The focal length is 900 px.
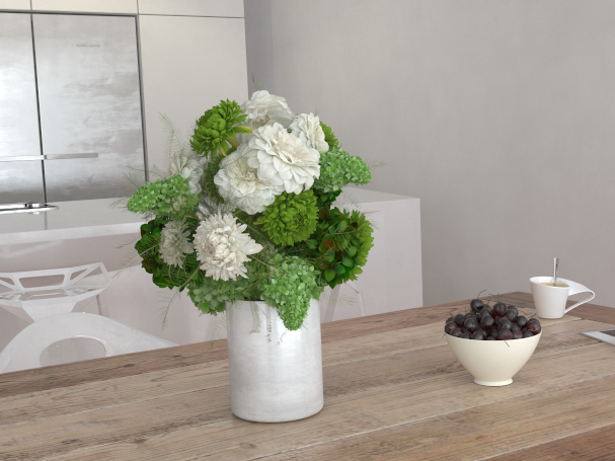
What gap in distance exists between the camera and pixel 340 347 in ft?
5.36

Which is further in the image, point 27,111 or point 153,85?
point 153,85

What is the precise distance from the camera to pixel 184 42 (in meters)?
4.99

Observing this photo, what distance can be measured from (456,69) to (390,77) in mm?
499

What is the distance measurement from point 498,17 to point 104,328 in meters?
2.27

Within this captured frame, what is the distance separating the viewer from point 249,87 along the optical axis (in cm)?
575

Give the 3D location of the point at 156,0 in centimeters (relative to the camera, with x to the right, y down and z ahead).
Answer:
(-82, -125, 490)

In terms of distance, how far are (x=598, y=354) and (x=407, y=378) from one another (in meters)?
0.35

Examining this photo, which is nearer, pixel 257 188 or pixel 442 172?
pixel 257 188

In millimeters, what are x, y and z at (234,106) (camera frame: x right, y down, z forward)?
(-92, -156, 1136)

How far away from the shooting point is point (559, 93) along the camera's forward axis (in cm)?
347

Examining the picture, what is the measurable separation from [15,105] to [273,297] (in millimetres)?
3786

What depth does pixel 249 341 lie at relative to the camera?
1.20 m

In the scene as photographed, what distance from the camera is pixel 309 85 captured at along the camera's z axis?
510cm

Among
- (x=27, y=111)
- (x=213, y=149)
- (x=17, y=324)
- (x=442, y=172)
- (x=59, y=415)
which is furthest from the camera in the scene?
(x=27, y=111)

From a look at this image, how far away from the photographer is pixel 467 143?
396cm

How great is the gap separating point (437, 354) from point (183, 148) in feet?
2.05

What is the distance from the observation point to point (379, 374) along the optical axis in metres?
1.43

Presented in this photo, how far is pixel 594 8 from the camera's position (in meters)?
3.29

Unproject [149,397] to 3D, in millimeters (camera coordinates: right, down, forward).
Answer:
(-239, 253, 1356)

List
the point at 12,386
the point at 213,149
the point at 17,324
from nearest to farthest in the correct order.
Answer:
the point at 213,149, the point at 12,386, the point at 17,324

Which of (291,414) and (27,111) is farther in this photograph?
(27,111)

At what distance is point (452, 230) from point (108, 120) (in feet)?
6.41
